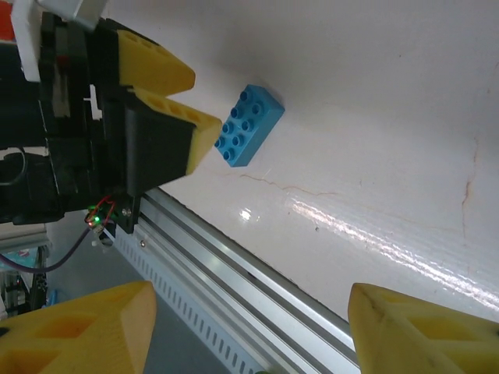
The long blue lego: how wide (mm)? A rough figure will do.
35 millimetres

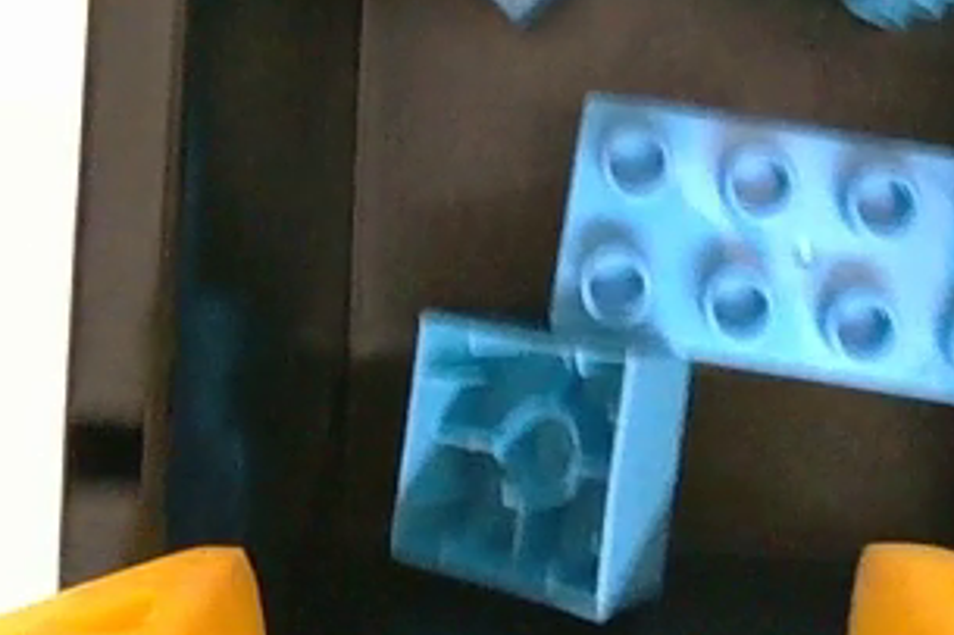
The light blue lego at (x=542, y=439): how wide (mm)? A rough figure will do.
36 millimetres

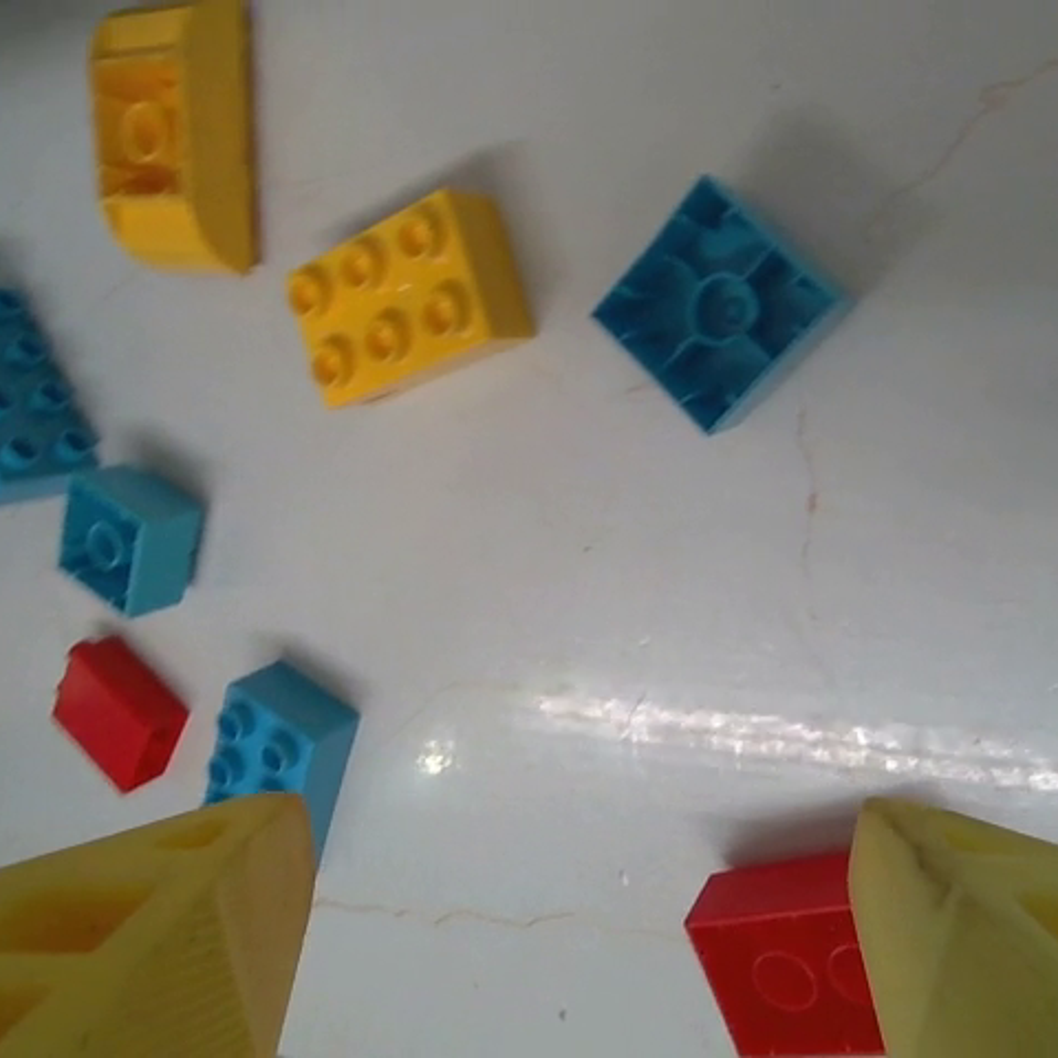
The small yellow plastic brick at (x=411, y=298): how wide (mm)? A rough figure will do.
33 millimetres

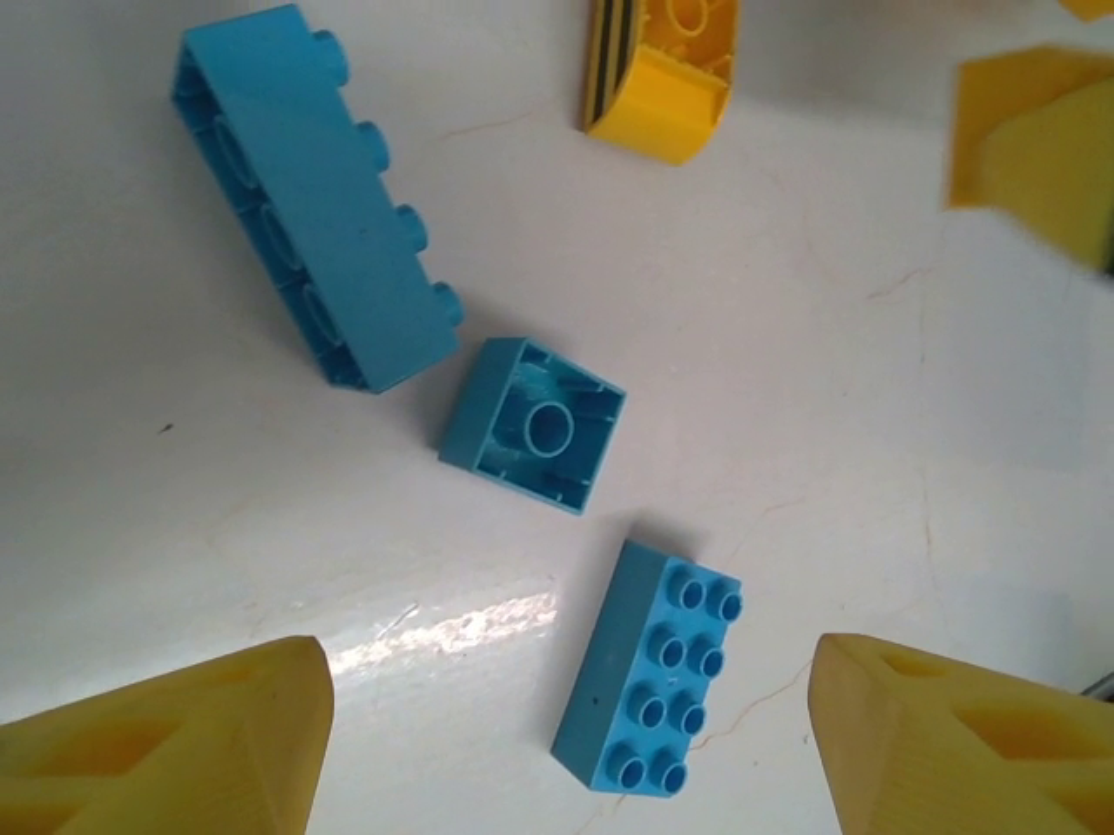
The blue brick at (x=535, y=418): how wide (mm)? A rough figure will do.
36 millimetres

